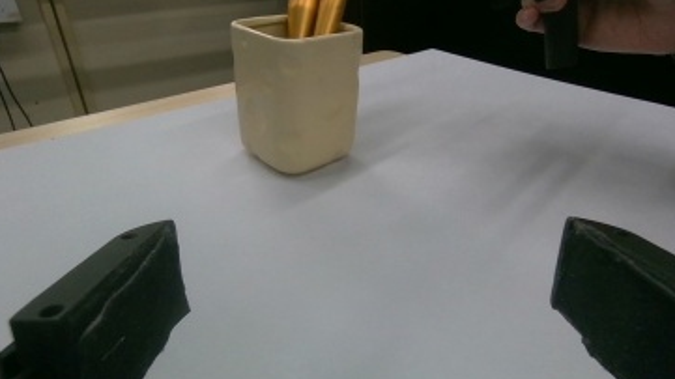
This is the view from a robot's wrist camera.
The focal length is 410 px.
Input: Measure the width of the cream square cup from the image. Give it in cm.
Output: 9.5 cm.
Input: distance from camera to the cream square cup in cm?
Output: 28.7 cm.
